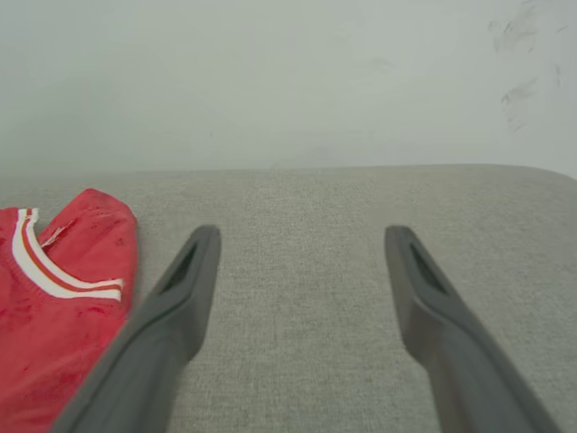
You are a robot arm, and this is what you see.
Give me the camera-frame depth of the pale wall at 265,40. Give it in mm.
Maybe 530 mm.
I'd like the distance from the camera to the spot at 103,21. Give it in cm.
Looks like 51.5 cm.
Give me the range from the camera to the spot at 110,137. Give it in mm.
597 mm or so.
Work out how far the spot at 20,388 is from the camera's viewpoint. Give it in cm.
Depth: 15.9 cm.
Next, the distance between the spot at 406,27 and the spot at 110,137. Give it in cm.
Approximately 43.4 cm.
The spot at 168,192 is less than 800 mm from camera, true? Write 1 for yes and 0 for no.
1
